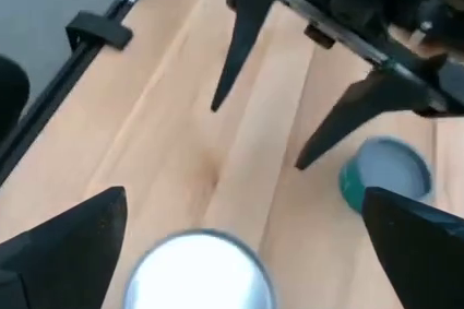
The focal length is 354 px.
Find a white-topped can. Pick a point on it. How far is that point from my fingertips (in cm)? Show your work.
Where the fingertips would meet: at (249, 199), depth ≈ 10.9 cm
White-topped can: at (198, 281), depth ≈ 15.3 cm
Ahead = object depth - fingertip depth = 15.3 - 10.9 = 4.4 cm
Right of the fingertips ≈ -1.8 cm
Down from the fingertips ≈ 4.3 cm
Total distance = √(ahead² + right² + down²) = √(4.4² + (-1.8)² + 4.3²) = 6.4 cm
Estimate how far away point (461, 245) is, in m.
0.070
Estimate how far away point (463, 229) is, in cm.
7.5
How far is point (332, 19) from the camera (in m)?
0.207
